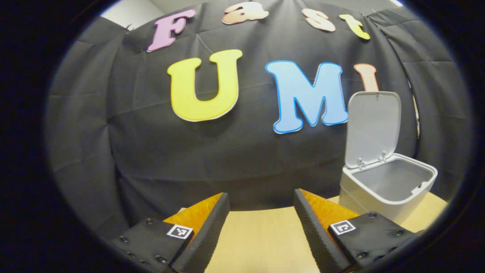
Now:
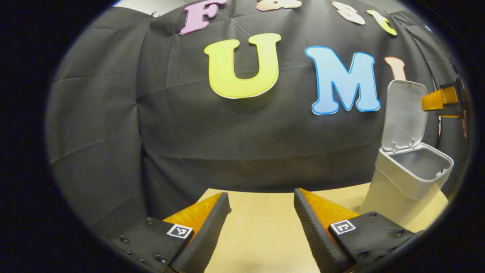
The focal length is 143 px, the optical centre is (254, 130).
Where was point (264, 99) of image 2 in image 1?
[226, 119]
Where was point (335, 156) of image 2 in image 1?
[303, 171]
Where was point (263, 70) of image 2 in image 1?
[223, 90]
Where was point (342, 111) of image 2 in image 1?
[307, 127]
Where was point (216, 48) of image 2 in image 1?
[178, 68]
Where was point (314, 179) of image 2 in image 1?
[281, 198]
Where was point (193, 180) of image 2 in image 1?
[166, 200]
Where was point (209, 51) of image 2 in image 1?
[171, 71]
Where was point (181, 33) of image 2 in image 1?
[148, 50]
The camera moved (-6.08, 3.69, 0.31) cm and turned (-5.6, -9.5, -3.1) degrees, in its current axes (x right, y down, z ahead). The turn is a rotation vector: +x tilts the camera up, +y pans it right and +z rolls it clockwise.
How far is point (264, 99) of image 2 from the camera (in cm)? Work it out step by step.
Same point in image 1: (226, 119)
Lens distortion: too large to triangulate
Depth by eye ≈ 57.8 cm
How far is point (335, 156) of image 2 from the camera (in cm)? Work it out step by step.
Same point in image 1: (303, 171)
Lens distortion: too large to triangulate
Depth by eye ≈ 58.9 cm
